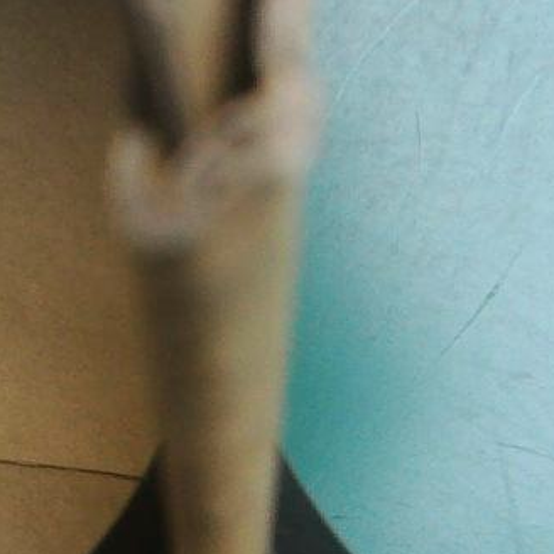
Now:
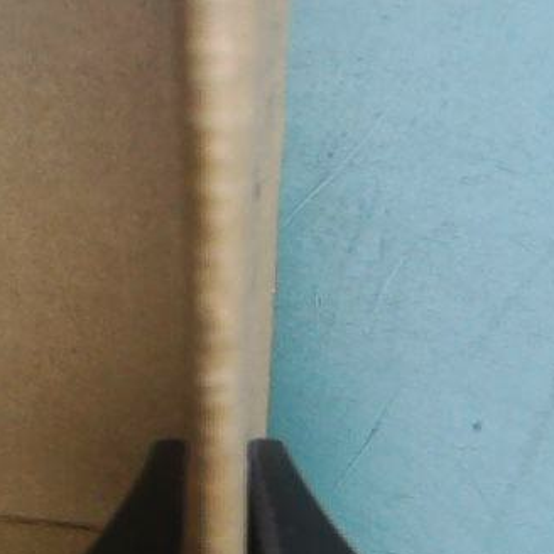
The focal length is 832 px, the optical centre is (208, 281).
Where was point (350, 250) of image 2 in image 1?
[468, 68]
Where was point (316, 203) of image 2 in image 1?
[425, 7]
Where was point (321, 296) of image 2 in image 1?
[428, 128]
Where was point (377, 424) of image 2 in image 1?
[494, 288]
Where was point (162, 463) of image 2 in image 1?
on the gripper
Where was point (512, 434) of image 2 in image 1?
out of view
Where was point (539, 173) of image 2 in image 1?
out of view
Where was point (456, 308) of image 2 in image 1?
out of view
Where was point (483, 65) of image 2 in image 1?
out of view
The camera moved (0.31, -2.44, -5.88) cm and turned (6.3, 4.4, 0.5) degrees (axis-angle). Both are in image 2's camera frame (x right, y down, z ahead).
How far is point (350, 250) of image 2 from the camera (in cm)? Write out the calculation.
In image 1: (468, 68)
Lens distortion: small
With the camera's turn undone = (468, 68) rotated by (-6.3, -4.4, -0.5) degrees = (393, 165)
Disparity in y = 165 - 250 = -85 px
Pixels from centre = 165 - 281 = -116 px
Depth = (focal length * move down - pixels from centre * move ahead) / disparity = (832 * (-2.44) - (-116) * (-5.88)) / (-85) = (-2030.08 - 682.08) / (-85) = -2712.16 / (-85) = 31.9 cm
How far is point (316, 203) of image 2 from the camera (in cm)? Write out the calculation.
In image 1: (425, 7)
Lens distortion: small
With the camera's turn undone = (425, 7) rotated by (-6.3, -4.4, -0.5) degrees = (351, 107)
Disparity in y = 107 - 203 = -96 px
Pixels from centre = 107 - 281 = -174 px
Depth = (focal length * move down - pixels from centre * move ahead) / disparity = (832 * (-2.44) - (-174) * (-5.88)) / (-96) = (-2030.08 - 1023.12) / (-96) = -3053.2 / (-96) = 31.8 cm
